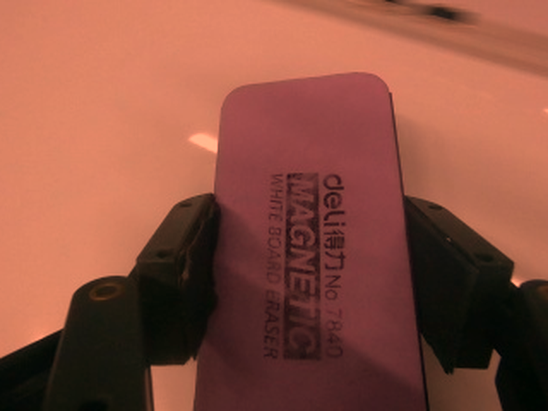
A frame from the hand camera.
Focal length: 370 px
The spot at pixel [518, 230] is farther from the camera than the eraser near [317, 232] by 0.03 metres.
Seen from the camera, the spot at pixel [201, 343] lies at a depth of 0.08 metres.
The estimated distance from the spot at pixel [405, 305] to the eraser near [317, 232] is 0.02 metres.
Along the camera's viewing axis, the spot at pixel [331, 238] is 0.08 metres out.
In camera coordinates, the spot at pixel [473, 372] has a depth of 0.10 metres.
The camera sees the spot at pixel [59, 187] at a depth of 0.14 metres.
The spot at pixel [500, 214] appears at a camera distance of 0.12 metres.
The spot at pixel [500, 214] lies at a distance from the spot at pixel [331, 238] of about 0.07 metres.
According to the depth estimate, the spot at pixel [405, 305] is 0.08 metres from the camera.
